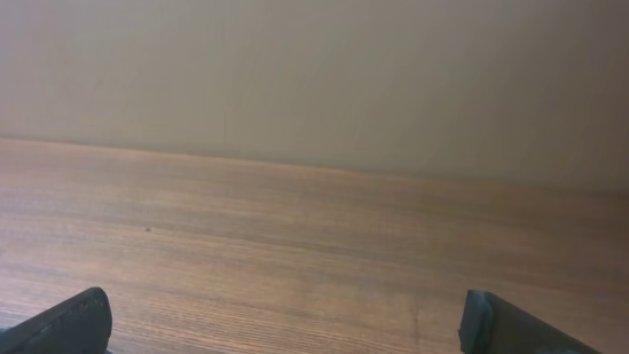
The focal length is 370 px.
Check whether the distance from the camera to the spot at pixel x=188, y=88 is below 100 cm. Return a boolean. True
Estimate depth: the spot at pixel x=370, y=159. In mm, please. Approx. 634 mm
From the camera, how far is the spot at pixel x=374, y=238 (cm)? Approx. 45.3 cm
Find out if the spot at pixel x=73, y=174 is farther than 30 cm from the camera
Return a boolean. True
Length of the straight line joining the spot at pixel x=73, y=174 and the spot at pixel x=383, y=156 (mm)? Approx. 501 mm
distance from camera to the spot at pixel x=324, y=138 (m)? Approx. 0.627 m
